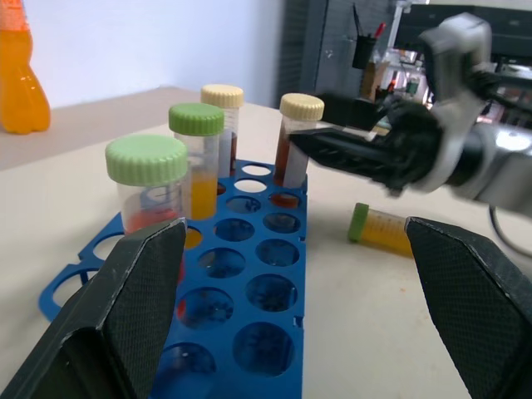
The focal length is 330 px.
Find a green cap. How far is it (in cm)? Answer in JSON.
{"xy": [358, 223], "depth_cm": 29.8}
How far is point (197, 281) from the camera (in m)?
0.180
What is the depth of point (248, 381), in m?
0.132
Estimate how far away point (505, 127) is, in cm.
24.1
